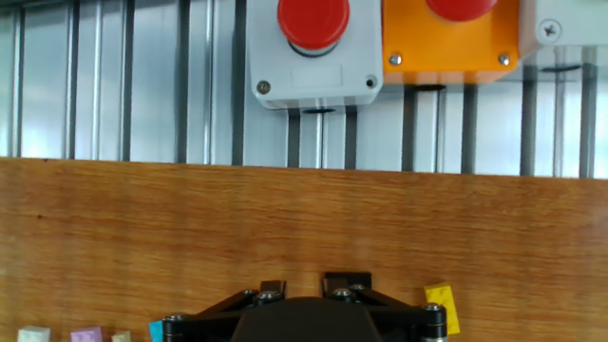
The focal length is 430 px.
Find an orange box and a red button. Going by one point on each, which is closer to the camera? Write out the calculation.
Orange box: at (450, 51), depth ≈ 23.4 cm
Red button: at (313, 19), depth ≈ 20.3 cm
Comparison: 20.3 < 23.4
Closer: red button
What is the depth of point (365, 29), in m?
0.230
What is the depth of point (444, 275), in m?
0.297
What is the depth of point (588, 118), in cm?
29.4
